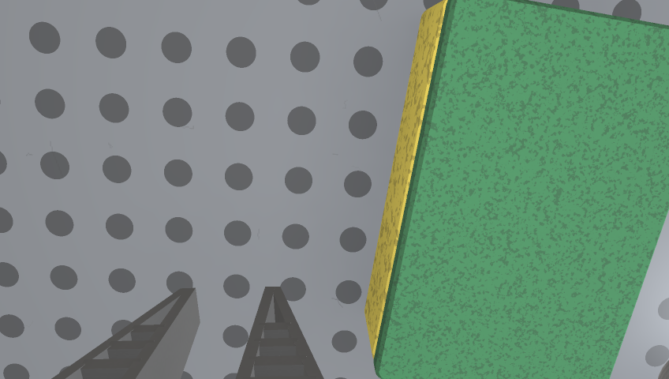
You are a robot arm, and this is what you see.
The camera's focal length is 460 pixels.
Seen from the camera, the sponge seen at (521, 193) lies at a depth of 11.6 centimeters.
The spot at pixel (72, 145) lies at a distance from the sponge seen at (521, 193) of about 13.3 centimeters.
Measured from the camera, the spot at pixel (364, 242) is 15.6 centimeters away.
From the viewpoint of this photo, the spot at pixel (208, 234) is 15.4 centimeters away.
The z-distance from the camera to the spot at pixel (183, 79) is 14.1 centimeters.
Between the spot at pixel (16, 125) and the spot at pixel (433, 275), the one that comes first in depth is the spot at pixel (433, 275).
